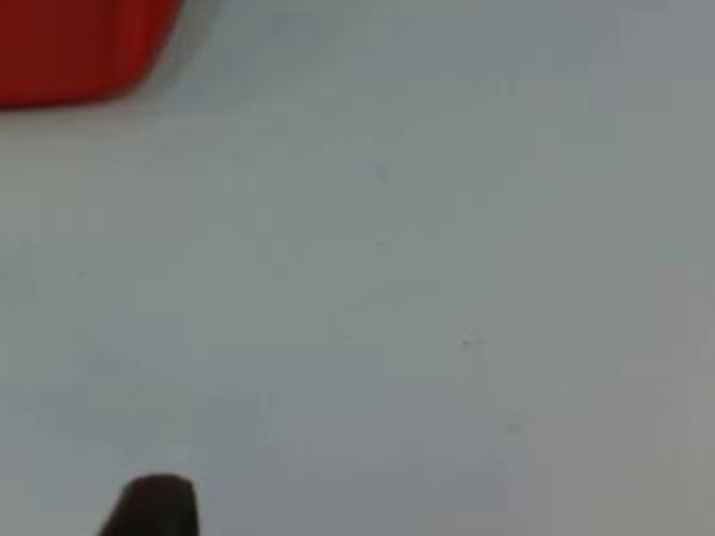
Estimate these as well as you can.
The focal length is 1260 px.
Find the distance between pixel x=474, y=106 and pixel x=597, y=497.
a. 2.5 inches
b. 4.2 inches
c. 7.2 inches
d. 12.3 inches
c
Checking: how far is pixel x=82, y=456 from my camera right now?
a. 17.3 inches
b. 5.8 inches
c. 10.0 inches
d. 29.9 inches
a
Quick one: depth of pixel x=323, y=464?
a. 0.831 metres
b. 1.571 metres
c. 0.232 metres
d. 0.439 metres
d
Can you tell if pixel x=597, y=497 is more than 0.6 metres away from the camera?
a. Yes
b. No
b
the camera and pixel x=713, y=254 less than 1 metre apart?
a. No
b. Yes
b
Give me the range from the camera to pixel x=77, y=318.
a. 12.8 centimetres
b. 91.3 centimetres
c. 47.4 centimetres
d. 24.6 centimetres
c
